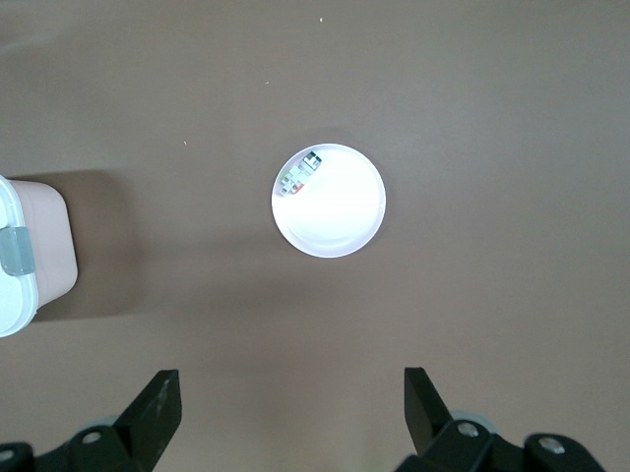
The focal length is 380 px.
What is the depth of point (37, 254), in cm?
54.8
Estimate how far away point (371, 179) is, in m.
0.619
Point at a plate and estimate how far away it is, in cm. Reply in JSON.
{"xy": [333, 215], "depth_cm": 63.1}
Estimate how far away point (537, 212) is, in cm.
62.6
